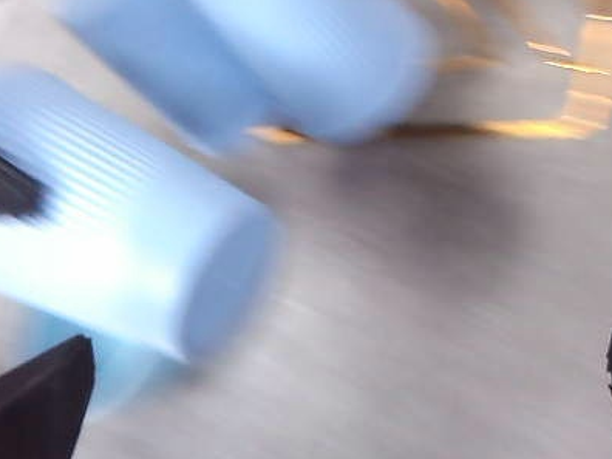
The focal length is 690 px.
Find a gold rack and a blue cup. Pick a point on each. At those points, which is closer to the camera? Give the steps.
Gold rack: at (597, 74), depth ~ 31.8 cm
Blue cup: at (144, 249), depth ~ 19.0 cm
Depths: 19.0 < 31.8
Closer to the camera: blue cup
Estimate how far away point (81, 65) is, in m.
0.66
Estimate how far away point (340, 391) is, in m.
0.33
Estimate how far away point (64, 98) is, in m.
0.20
